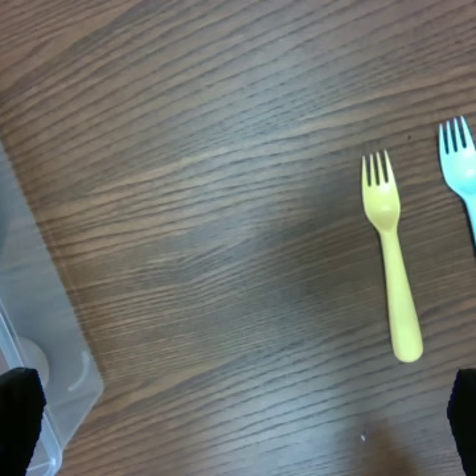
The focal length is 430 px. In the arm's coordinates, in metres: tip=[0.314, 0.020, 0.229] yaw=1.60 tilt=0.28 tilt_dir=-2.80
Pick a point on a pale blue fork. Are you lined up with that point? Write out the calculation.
Pale blue fork: pixel (459, 156)
Spot straight below the gripper: (268, 232)
Gap right in the image ≈ 0.132 m
Gap up in the image ≈ 0.058 m
Image right, in the arm's axes = (cos(yaw), sin(yaw)) = (cos(1.60), sin(1.60)) = (-0.029, 1.000)
Image up, in the arm's axes = (-sin(yaw), cos(yaw)) = (-1.000, -0.029)
Move = gap right × image right + gap up × image up = 0.132 × (-0.029, 1.000) + 0.058 × (-1.000, -0.029) = (-0.062, 0.130) m
Target = tip + move = (0.314, 0.020) + (-0.062, 0.130) = (0.252, 0.150) m
Length of the move = √((-0.062)² + 0.130²) = 0.144 m
Lined up (within 0.02 m)? 0.144 ≥ 0.02, so no
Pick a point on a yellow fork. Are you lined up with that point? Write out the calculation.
Yellow fork: pixel (380, 192)
Spot straight below the gripper: (268, 232)
Gap right in the image ≈ 0.080 m
Gap up in the image ≈ 0.033 m
Image right, in the arm's axes = (cos(yaw), sin(yaw)) = (cos(1.60), sin(1.60)) = (-0.029, 1.000)
Image up, in the arm's axes = (-sin(yaw), cos(yaw)) = (-1.000, -0.029)
Move = gap right × image right + gap up × image up = 0.080 × (-0.029, 1.000) + 0.033 × (-1.000, -0.029) = (-0.035, 0.079) m
Target = tip + move = (0.314, 0.020) + (-0.035, 0.079) = (0.279, 0.099) m
Length of the move = √((-0.035)² + 0.079²) = 0.086 m
Lined up (within 0.02 m)? 0.086 ≥ 0.02, so no
